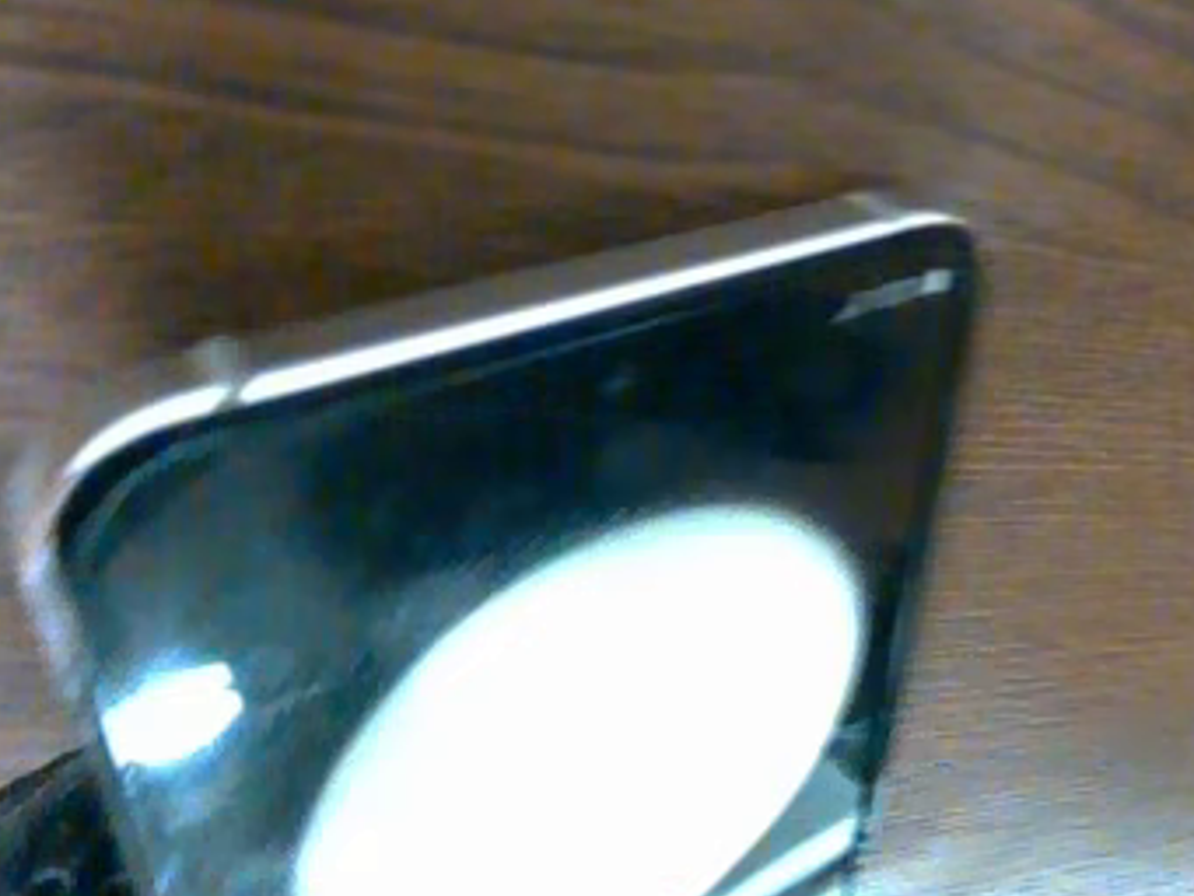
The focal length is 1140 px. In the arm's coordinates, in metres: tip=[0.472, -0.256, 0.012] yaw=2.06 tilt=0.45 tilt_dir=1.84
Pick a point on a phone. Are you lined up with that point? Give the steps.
Phone: at (470, 551)
Spot straight below the gripper: (709, 693)
Offset right in the picture: about -0.019 m
Offset up in the picture: about 0.024 m
Picture right, in the arm's axes = (cos(yaw), sin(yaw)) = (cos(2.06), sin(2.06)) = (-0.470, 0.883)
Picture up, in the arm's axes = (-sin(yaw), cos(yaw)) = (-0.883, -0.470)
Move = offset right * picture right + offset up * picture up = -0.019 * (-0.470, 0.883) + 0.024 * (-0.883, -0.470) = (-0.012, -0.028) m
Goal = tip + move = (0.472, -0.256) + (-0.012, -0.028) = (0.460, -0.284) m
Length of the move = sqrt((-0.012)^2 + (-0.028)^2) = 0.030 m
Lined up (within 0.02 m)? 0.030 >= 0.02, so no
